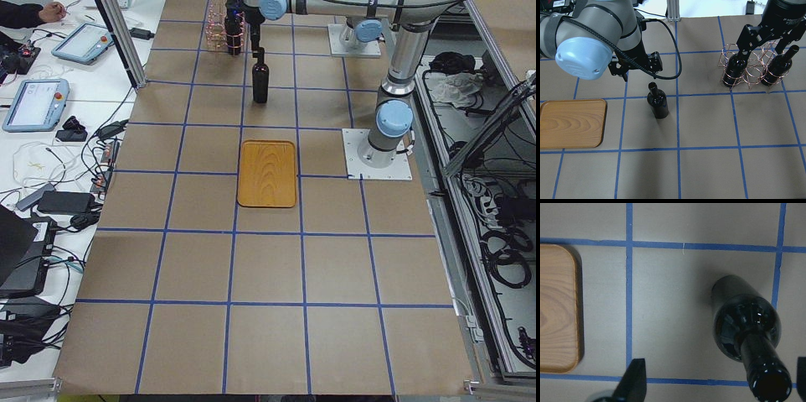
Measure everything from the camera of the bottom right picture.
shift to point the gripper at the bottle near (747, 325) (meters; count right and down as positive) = 0.032, -0.002
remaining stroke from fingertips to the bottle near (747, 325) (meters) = 0.073
